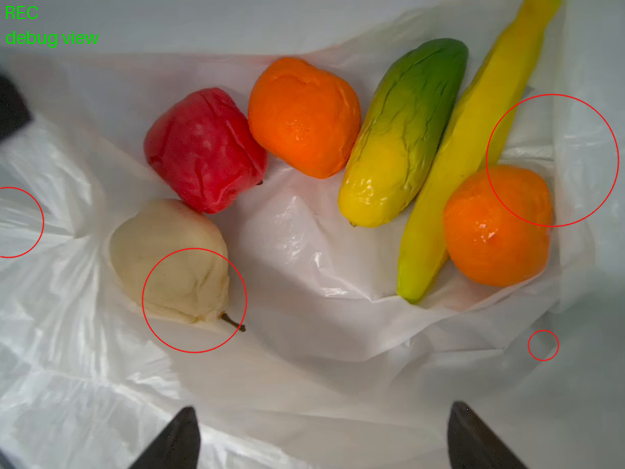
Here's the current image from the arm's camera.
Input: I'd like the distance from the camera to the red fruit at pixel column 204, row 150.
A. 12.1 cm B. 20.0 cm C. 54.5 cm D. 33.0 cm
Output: B.
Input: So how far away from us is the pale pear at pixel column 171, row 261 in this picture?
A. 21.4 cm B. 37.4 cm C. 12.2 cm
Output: A.
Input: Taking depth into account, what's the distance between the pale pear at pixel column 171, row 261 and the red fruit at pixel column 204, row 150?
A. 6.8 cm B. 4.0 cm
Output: A.
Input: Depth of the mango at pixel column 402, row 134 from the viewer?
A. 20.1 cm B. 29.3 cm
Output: A.
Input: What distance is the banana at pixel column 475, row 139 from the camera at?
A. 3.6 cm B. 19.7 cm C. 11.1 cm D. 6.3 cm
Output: B.
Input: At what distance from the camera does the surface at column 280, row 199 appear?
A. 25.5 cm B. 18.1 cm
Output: A.
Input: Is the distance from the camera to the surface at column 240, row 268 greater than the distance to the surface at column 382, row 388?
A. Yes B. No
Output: A.
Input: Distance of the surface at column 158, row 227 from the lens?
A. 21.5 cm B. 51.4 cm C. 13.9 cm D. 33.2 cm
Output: A.
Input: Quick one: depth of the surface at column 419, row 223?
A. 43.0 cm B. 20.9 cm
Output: B.
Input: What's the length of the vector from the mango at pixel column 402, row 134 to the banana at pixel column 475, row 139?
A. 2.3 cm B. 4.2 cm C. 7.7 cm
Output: B.
